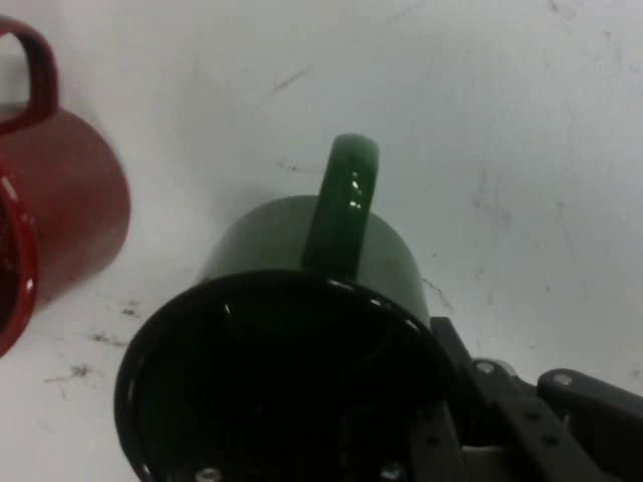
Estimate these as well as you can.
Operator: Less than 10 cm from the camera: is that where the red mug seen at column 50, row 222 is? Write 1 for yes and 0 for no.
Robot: 0
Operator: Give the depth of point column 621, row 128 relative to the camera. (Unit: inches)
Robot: 10.1
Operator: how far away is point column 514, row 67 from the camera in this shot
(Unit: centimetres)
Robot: 25.6
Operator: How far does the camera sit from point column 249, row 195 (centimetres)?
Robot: 28.4
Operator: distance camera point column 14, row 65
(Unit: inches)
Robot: 11.0
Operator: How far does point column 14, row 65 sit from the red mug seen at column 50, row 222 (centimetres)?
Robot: 11.1
